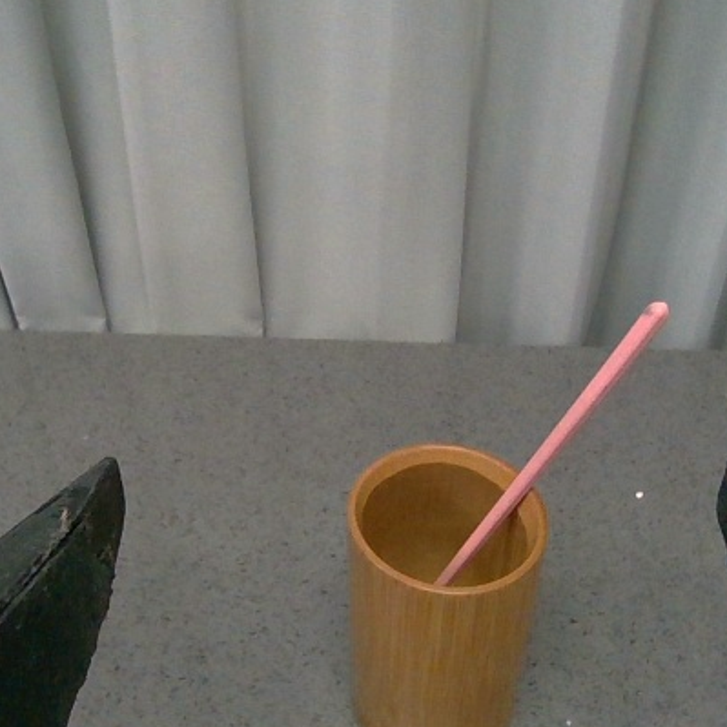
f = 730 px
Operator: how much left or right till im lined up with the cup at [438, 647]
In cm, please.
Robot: Close to 2.8 cm right.
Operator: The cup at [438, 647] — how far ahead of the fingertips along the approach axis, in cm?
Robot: Approximately 10.5 cm.
